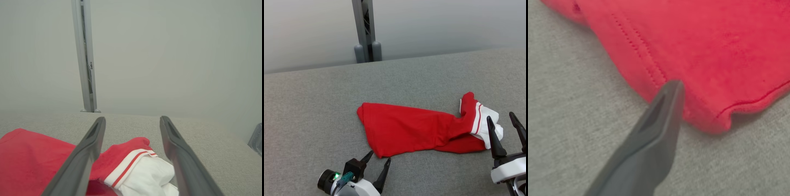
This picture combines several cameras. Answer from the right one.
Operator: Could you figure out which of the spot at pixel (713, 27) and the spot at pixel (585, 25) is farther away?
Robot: the spot at pixel (585, 25)
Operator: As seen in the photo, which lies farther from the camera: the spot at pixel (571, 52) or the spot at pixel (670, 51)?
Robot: the spot at pixel (571, 52)
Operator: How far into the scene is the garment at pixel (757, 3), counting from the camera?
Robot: 16.5 cm
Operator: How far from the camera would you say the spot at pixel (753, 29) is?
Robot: 15.6 cm
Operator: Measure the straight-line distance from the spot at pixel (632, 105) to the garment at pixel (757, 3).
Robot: 8.7 cm
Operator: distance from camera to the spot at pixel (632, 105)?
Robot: 15.6 cm
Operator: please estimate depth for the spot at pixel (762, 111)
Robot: 14.4 cm
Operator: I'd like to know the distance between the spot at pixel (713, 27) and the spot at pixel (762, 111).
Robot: 5.0 cm
